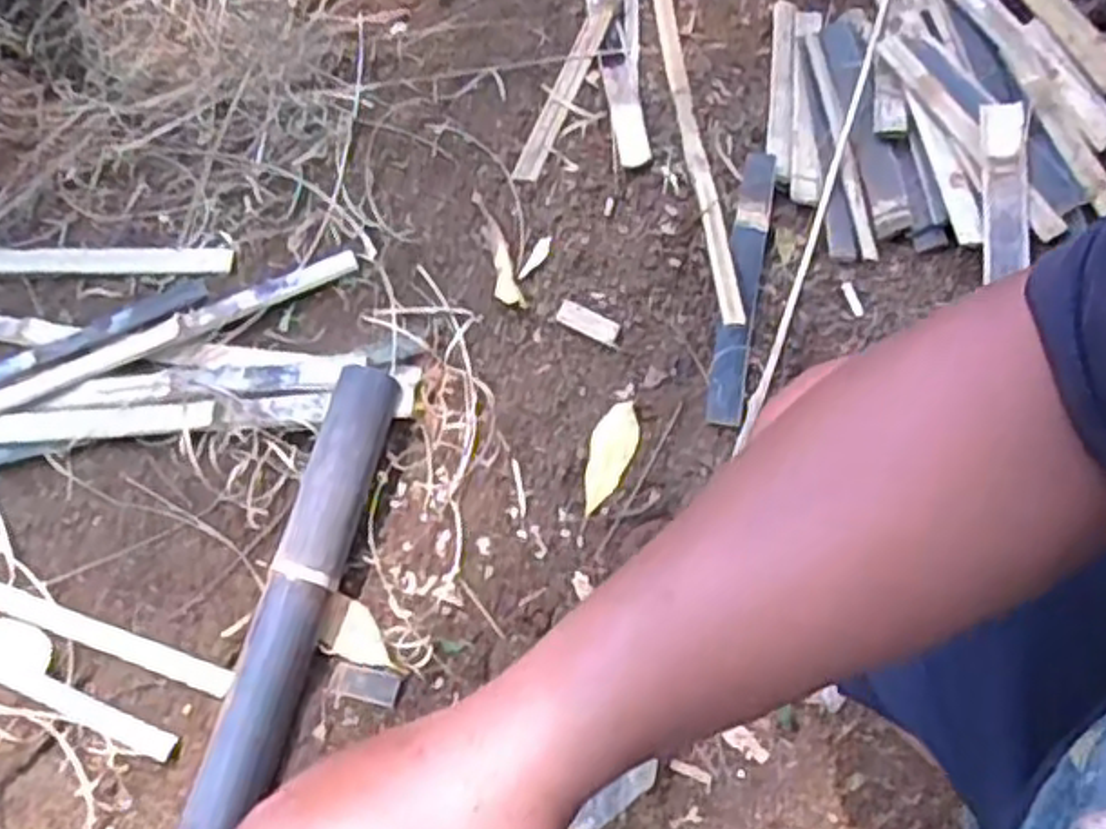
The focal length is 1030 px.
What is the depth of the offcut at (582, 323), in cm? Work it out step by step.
Edge pixels: (557, 309), (618, 339)
Real size ≈ 6.2 cm
Size in pixels = √((618 - 557)² + (339 - 309)²) = 68 px
Distance = focal length × real size / size in pixels = 1030 × 6.2 / 68 = 93.9 cm
